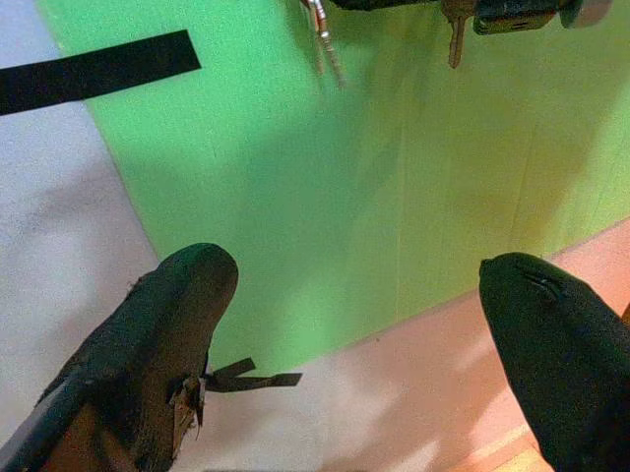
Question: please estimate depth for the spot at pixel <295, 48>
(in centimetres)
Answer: Roughly 19.6 centimetres.

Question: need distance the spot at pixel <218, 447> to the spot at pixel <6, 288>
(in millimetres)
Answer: About 246 millimetres apart.

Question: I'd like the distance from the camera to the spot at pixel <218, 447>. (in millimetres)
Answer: Maybe 373 millimetres.

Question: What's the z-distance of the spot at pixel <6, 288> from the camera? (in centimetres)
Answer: It's about 21.1 centimetres away.

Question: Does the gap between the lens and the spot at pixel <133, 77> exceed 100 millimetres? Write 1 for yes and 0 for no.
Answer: 1

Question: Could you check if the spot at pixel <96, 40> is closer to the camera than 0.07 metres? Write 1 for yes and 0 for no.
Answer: 0

